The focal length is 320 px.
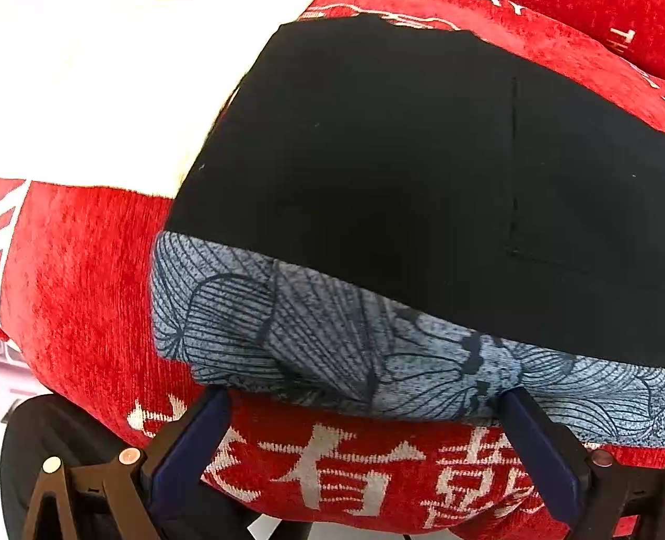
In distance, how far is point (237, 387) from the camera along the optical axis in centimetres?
10.6

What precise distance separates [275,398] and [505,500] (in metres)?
0.10

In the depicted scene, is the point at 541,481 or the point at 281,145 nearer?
the point at 541,481

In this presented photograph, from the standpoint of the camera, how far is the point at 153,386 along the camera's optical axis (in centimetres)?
10.9

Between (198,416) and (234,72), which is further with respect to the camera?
(234,72)

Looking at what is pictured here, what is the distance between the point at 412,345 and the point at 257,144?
8.8 centimetres

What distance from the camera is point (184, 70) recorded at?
15.4cm

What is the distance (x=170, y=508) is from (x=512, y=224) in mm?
137

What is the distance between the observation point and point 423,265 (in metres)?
0.10

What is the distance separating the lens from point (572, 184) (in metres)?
0.10

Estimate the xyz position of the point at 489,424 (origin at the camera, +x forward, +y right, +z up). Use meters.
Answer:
(0.098, 0.056, -0.056)

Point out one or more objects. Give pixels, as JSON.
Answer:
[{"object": "white cloth", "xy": [73, 85]}, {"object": "red cushion", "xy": [84, 304]}]

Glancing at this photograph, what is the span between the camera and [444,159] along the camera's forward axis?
10.5 centimetres

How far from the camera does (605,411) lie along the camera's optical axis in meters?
0.09

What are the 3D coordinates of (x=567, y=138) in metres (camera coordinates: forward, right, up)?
(0.107, 0.102, 0.062)

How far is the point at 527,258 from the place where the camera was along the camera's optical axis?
0.10m

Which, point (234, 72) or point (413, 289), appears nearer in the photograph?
point (413, 289)

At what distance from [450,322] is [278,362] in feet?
0.18
